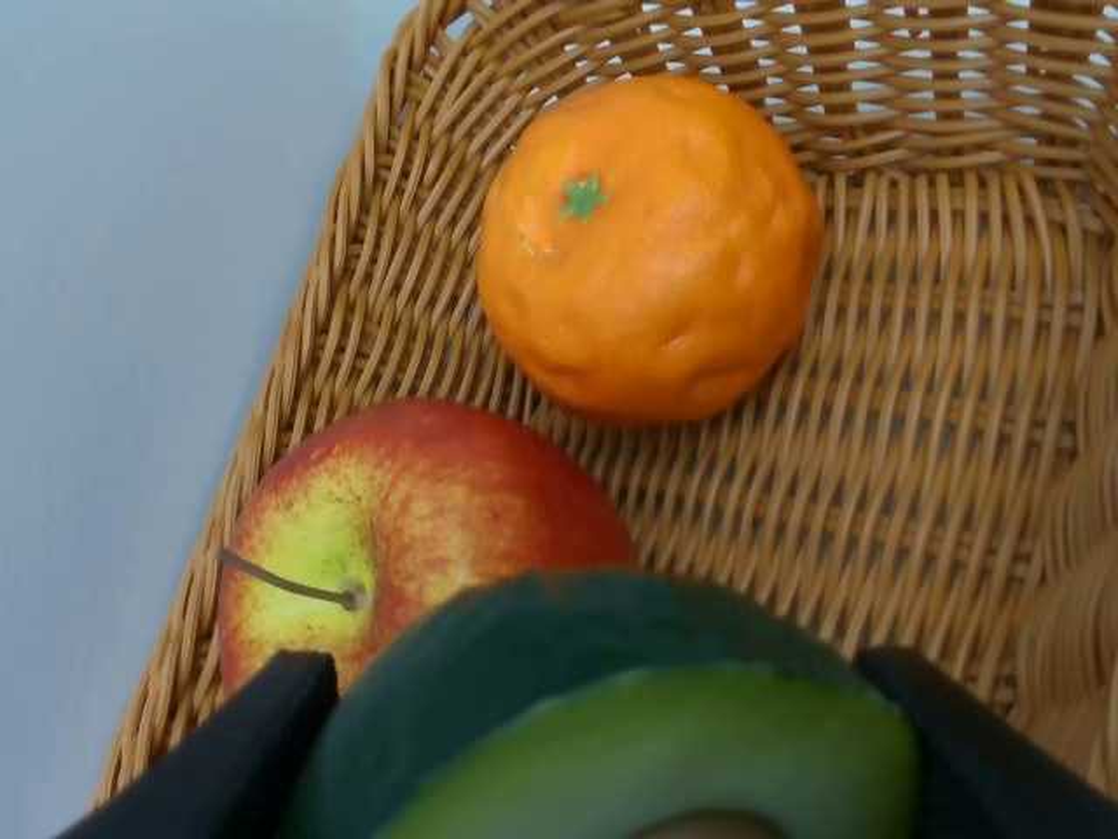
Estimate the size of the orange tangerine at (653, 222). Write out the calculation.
Real size ≈ 6.4 cm
Edges: (609, 419), (686, 77)
Size in pixels = √((686 - 609)² + (419 - 77)²) = 351 px
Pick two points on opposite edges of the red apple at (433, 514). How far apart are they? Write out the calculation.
Real size ≈ 6.8 cm
Edges: (216, 610), (566, 456)
Size in pixels = √((566 - 216)² + (610 - 456)²) = 382 px
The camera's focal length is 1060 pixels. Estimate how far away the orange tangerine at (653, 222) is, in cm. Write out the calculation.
Distance from the camera = focal length × real size / size in pixels = 1060 × 6.4 / 351 = 19.3 cm
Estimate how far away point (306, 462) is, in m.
0.187
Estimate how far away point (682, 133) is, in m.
0.186
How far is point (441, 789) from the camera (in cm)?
7.5
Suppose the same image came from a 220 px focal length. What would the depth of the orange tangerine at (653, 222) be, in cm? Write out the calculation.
Distance from the camera = focal length × real size / size in pixels = 220 × 6.4 / 351 = 4.0 cm
